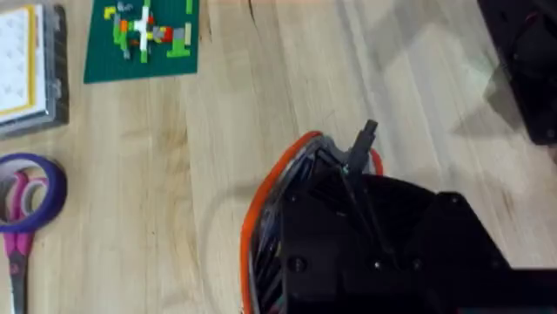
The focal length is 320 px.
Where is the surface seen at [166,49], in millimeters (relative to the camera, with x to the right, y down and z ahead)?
(-148, -150, 430)

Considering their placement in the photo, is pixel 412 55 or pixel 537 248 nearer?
pixel 537 248

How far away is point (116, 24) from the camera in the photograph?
1.387 feet

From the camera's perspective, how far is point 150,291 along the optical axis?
350 millimetres

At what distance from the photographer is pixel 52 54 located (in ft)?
1.385

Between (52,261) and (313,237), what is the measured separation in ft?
1.227

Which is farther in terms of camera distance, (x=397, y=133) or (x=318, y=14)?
(x=318, y=14)

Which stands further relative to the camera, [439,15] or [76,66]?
[76,66]

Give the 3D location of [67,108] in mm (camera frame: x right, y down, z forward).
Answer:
(-281, -70, 427)

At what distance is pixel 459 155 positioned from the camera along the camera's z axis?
350 mm

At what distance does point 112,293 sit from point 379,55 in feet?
1.377

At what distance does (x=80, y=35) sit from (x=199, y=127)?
24.4 cm

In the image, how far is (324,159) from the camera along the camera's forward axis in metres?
0.302

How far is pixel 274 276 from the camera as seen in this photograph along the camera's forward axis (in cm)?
30.9

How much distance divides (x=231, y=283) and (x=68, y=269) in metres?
0.195

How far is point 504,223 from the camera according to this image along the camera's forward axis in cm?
32.7

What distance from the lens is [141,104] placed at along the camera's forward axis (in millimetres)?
417
